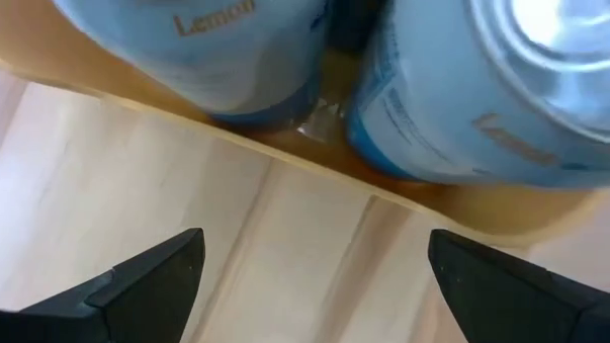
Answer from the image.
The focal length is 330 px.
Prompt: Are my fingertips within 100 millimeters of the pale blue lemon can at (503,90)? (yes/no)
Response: Yes.

